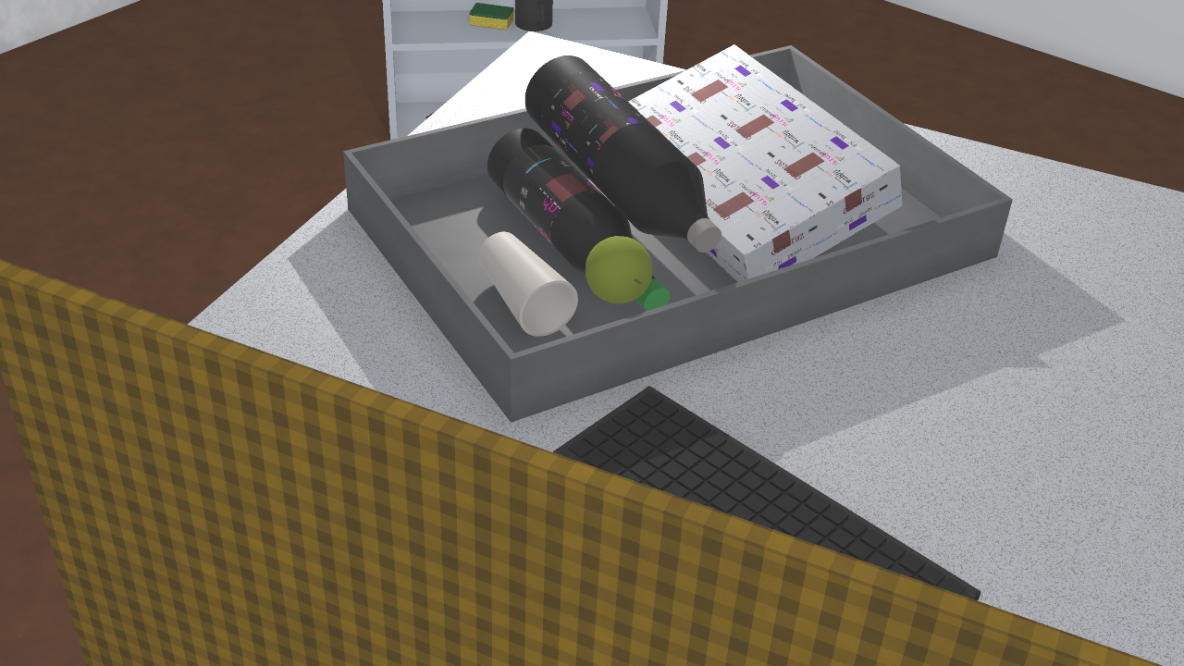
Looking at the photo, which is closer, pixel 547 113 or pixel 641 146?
pixel 641 146

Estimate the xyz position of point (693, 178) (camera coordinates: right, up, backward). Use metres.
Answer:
(0.102, 0.156, -1.383)

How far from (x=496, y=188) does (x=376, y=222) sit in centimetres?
17.6

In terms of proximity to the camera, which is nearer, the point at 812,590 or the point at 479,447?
the point at 812,590

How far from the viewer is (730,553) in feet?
2.965

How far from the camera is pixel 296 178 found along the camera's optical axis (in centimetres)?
312.9

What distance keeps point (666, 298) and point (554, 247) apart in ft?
0.529

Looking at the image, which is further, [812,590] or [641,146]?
[641,146]

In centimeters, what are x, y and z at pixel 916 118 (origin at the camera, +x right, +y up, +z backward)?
(81.6, 53.9, -347.0)

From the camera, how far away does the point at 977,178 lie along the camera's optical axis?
4.924 feet

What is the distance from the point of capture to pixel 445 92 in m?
3.392

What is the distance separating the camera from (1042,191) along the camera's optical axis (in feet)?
5.349

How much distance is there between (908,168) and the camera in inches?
62.84

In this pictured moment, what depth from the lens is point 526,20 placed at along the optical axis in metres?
3.178

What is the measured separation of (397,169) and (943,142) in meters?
0.680

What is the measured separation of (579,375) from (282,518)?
31.6cm

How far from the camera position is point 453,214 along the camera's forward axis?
1535 millimetres
